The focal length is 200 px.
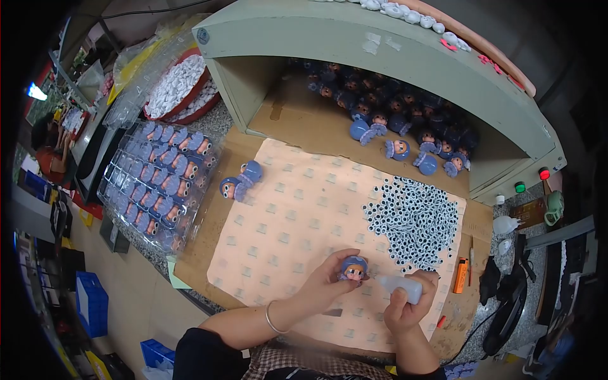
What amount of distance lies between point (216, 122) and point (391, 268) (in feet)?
1.703

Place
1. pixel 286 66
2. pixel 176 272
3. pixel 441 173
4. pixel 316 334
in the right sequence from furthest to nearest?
pixel 286 66 → pixel 441 173 → pixel 176 272 → pixel 316 334

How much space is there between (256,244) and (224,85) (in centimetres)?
28.9

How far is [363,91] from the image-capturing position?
1.312 ft

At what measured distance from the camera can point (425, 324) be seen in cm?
28.7

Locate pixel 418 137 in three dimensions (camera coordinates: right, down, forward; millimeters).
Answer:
(243, -130, 380)

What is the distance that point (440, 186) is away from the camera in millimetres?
362

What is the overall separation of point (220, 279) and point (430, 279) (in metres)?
0.351

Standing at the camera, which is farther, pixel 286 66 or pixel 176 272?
pixel 286 66

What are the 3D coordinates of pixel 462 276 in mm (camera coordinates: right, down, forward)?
(326, 175, 298)

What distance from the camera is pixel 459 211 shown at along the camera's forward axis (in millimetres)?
348

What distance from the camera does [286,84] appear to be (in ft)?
1.441

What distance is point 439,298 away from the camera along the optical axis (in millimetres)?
298

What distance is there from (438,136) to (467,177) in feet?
0.411

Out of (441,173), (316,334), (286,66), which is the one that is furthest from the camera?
(286,66)

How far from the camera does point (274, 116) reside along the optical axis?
407mm

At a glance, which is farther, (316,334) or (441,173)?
(441,173)

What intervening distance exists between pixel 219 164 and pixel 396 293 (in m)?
0.399

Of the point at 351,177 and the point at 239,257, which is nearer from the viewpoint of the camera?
the point at 239,257

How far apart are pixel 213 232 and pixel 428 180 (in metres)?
0.458

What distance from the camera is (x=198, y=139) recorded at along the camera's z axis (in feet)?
0.963

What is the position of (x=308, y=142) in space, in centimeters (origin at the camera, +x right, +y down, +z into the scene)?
(-0.6, -10.9, 39.2)

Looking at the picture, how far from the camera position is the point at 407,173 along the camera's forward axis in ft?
1.222
